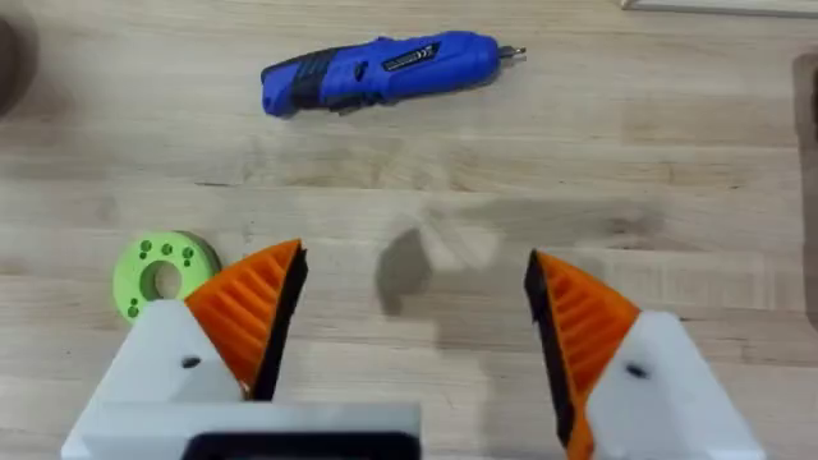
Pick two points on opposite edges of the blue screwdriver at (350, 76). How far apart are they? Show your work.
Real span ≈ 22.0 cm
Edge pixels: (262, 93), (508, 47)
Apparent span = √((508 - 262)² + (93 - 47)²) = 250 px
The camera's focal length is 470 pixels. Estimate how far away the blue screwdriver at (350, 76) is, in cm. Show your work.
Depth = focal length · real span / apparent span = 470 · 22.0 / 250 = 41.4 cm
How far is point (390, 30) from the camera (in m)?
0.431
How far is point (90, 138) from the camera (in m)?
0.440
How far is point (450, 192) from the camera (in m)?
0.417
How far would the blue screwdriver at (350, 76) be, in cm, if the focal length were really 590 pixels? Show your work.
Depth = focal length · real span / apparent span = 590 · 22.0 / 250 = 51.9 cm
